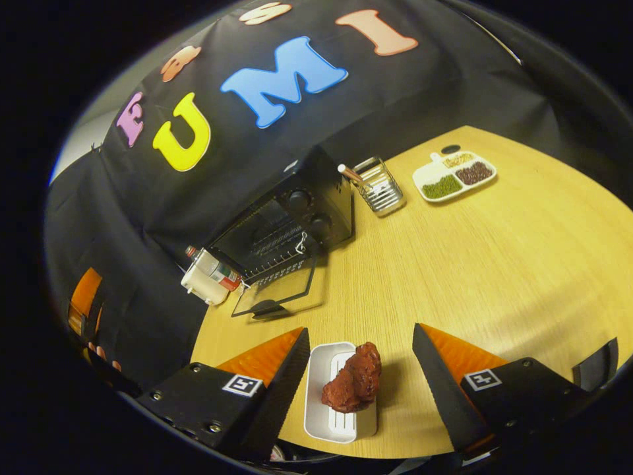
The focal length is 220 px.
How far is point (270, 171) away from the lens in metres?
0.713

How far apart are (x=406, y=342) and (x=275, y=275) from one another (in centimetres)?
33.3

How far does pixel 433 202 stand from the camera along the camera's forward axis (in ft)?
1.086

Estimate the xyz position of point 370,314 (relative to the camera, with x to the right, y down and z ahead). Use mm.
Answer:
(70, 117, 258)

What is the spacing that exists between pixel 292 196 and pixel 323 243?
13.6 centimetres

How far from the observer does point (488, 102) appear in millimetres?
359

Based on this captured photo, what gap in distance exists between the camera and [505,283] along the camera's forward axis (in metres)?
0.152

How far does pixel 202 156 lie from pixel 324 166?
0.565 metres

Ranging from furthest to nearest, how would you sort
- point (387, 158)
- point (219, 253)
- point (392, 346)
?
1. point (387, 158)
2. point (219, 253)
3. point (392, 346)

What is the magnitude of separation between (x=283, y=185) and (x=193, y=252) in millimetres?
371

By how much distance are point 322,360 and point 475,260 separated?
23.5cm

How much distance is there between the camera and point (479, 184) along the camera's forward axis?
0.262 meters

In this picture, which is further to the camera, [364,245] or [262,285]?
[262,285]

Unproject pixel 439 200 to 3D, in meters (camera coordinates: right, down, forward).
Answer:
(0.208, -0.074, 0.313)

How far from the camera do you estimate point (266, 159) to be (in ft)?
2.239

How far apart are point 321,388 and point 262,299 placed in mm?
265

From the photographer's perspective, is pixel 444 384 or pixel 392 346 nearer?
pixel 444 384

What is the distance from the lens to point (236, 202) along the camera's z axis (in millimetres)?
815

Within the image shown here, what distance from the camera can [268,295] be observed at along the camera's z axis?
0.416 meters

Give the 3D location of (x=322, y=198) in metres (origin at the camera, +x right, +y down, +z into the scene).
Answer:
(0.010, -0.079, 0.368)

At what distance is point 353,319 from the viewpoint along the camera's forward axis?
0.892ft

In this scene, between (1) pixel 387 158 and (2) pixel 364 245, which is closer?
(2) pixel 364 245

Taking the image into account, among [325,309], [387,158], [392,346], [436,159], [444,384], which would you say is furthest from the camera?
[387,158]
